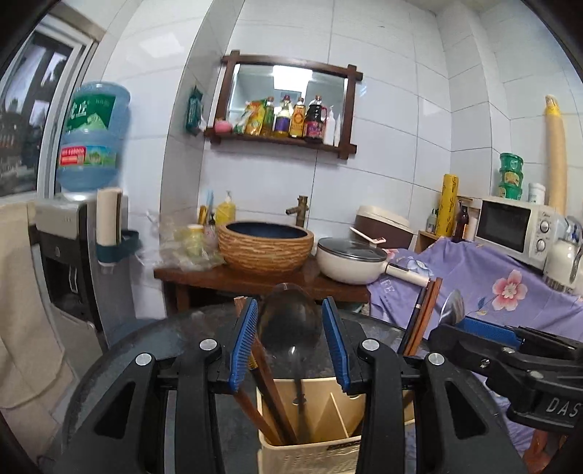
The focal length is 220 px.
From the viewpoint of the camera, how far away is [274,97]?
100.9 centimetres

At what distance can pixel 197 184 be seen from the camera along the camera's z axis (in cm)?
105.5

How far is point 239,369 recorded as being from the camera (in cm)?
7.3

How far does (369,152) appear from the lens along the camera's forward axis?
1099mm

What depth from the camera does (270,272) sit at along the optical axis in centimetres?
79.1

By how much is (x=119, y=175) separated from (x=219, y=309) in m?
0.678

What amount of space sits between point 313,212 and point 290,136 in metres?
0.410

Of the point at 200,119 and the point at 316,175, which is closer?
the point at 200,119

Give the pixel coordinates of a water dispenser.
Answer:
(69, 255)

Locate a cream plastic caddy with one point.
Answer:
[313, 452]

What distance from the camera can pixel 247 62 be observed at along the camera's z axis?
90.4cm

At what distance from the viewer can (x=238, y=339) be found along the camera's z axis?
85 mm

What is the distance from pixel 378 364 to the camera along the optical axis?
66 millimetres

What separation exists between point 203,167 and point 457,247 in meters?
1.354

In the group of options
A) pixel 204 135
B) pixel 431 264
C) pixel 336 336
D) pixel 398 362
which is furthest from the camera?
pixel 204 135

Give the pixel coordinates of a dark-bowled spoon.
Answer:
(290, 323)

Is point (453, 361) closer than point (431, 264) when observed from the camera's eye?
Yes

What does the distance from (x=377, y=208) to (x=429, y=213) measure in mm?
502

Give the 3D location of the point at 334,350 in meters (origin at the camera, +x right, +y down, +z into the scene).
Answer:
(0.018, 0.044, 0.085)

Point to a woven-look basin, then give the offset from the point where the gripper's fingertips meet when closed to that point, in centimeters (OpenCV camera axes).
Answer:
(266, 244), offset (-8.1, -3.7, 60.6)

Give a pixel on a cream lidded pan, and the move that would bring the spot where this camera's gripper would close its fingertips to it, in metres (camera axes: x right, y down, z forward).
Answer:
[352, 264], offset (0.212, 0.032, 0.626)

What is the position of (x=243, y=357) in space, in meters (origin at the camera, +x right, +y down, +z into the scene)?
(-0.019, 0.045, 0.081)
